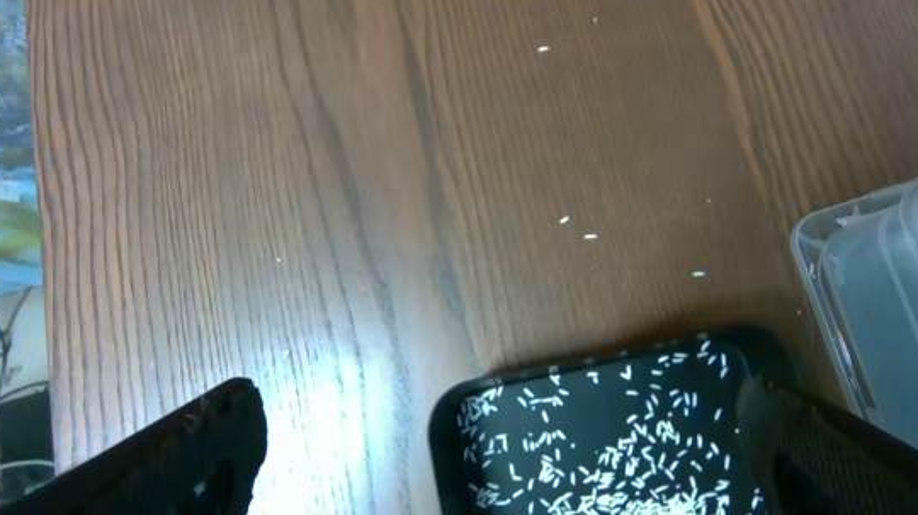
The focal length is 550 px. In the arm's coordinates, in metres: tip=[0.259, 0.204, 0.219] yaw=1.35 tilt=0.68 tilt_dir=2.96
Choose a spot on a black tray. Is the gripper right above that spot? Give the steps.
Black tray: at (566, 407)
Going straight down, the gripper lands at: (505, 354)
Offset right in the picture ~ 0.035 m
Offset up in the picture ~ -0.029 m
Picture right, in the arm's axes = (cos(yaw), sin(yaw)) = (cos(1.35), sin(1.35)) = (0.219, 0.976)
Picture up, in the arm's axes = (-sin(yaw), cos(yaw)) = (-0.976, 0.219)
Move = offset right * picture right + offset up * picture up = 0.035 * (0.219, 0.976) + (-0.029) * (-0.976, 0.219) = (0.036, 0.028) m
Target = tip + move = (0.259, 0.204) + (0.036, 0.028) = (0.295, 0.232) m
Distance to move = sqrt(0.036**2 + 0.028**2) = 0.046 m
Lined up (within 0.02 m)? 0.046 >= 0.02, so no
